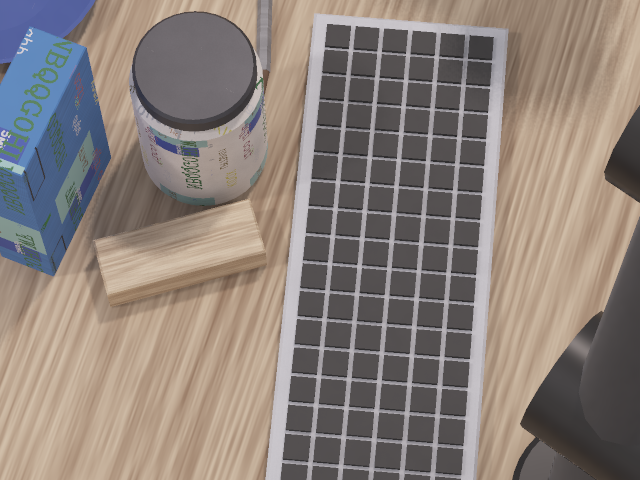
| camera depth of the point at <396, 275> | 1.54 m |
| the keyboard @ <390, 253> depth (from camera) | 1.55 m |
| distance between the point at <388, 114> and the keyboard @ <390, 253> | 0.10 m |
| viewer distance to the box @ <47, 149> | 1.43 m |
| depth to the block @ <180, 252> | 1.54 m |
| the jar @ <199, 108> camera depth | 1.46 m |
| the point at <162, 75> z-depth | 1.47 m |
